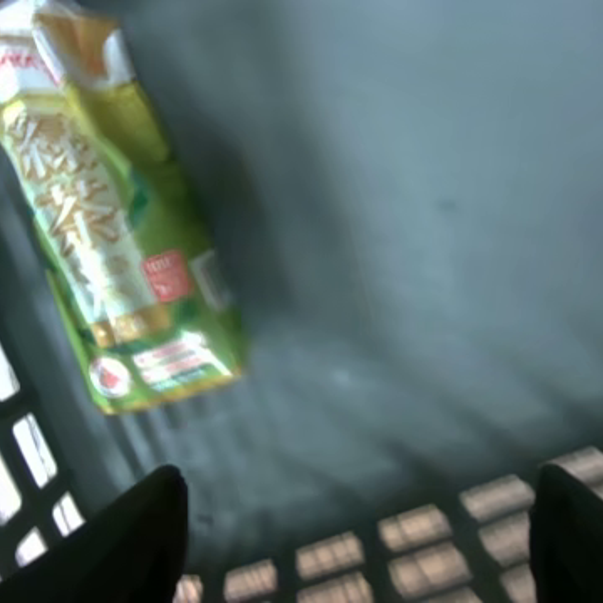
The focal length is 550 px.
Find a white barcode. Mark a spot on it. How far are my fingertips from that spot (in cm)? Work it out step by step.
Where the fingertips would meet: pixel (345, 495), depth ≈ 9.5 cm
White barcode: pixel (205, 265), depth ≈ 18.7 cm
Forward = object depth − fingertip depth = 18.7 − 9.5 = 9.2 cm
Right of the fingertips ≈ -4.9 cm
Down from the fingertips ≈ -4.7 cm
Distance = √(forward² + right² + down²) = √(9.2² + (-4.9)² + (-4.7)²) = 11.4 cm
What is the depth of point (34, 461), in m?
0.201
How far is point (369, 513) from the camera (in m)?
0.235
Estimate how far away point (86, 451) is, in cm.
22.5
